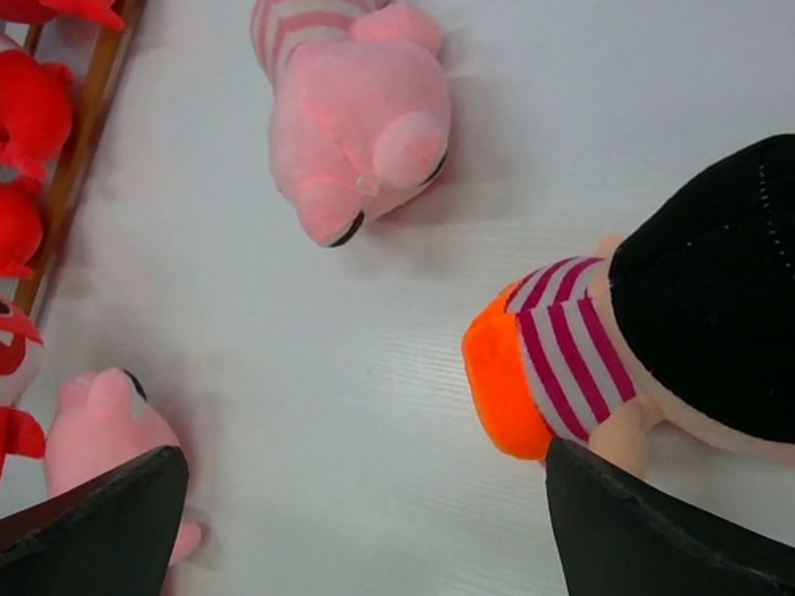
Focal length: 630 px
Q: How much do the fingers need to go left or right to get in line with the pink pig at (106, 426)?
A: Estimate: 17.4 cm to the left.
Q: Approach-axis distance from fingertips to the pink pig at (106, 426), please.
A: I'd say 15.3 cm.
